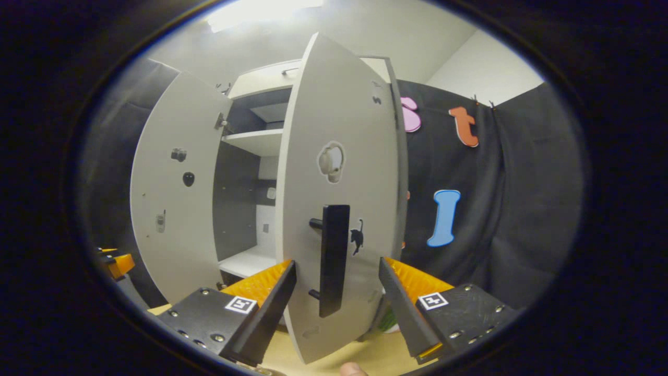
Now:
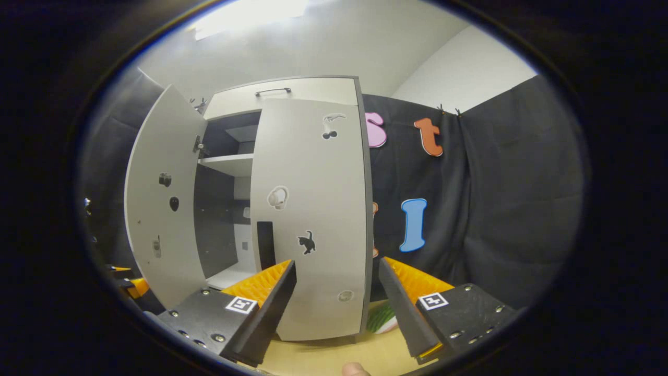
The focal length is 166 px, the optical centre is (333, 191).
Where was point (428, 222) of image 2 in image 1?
[459, 216]
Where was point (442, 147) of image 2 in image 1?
[478, 138]
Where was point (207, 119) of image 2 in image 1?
[232, 98]
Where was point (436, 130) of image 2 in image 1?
[471, 120]
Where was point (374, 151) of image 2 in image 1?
[408, 136]
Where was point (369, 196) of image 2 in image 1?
[403, 182]
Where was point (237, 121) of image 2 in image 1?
[264, 99]
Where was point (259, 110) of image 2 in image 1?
[288, 87]
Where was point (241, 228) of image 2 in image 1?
[264, 209]
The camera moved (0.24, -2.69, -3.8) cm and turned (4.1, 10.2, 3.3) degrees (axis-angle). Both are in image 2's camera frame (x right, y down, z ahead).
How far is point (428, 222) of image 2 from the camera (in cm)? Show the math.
Same point in image 1: (459, 216)
Lens distortion: too large to triangulate
Depth ≈ 79.7 cm
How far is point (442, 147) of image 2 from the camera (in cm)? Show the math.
Same point in image 1: (478, 138)
Lens distortion: too large to triangulate
Depth ≈ 80.1 cm
